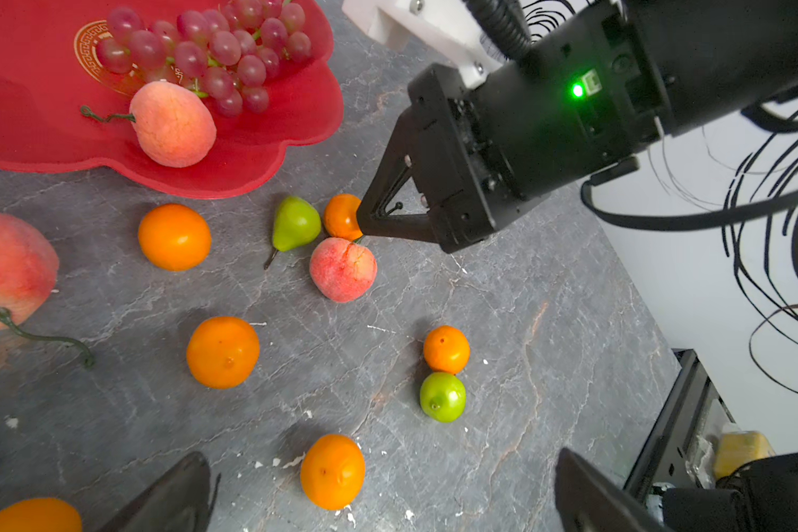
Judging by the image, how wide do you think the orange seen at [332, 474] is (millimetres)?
I'd estimate 31 mm.
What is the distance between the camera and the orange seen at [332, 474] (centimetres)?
I'd say 17.2 cm.
